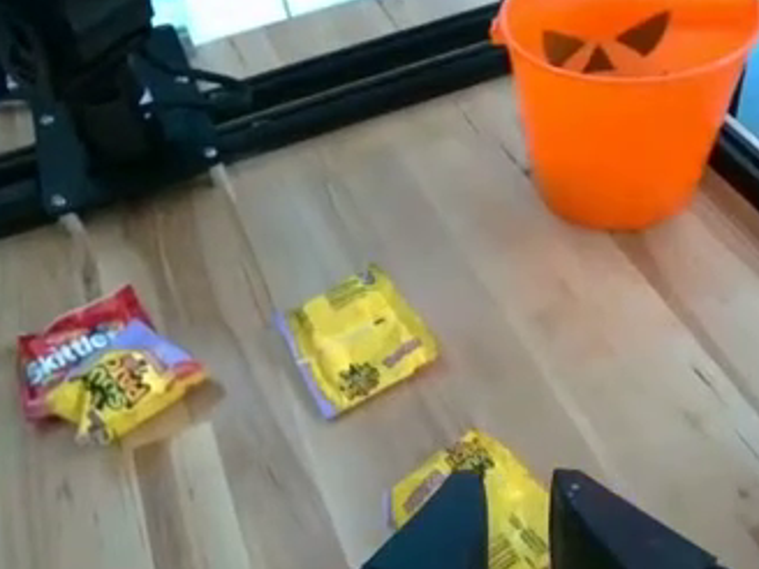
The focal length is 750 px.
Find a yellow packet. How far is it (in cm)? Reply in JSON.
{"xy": [362, 345], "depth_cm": 42.8}
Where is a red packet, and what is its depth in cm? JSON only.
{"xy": [84, 329], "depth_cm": 44.6}
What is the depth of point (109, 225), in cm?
52.3
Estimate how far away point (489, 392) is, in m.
0.412
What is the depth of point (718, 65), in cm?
38.9
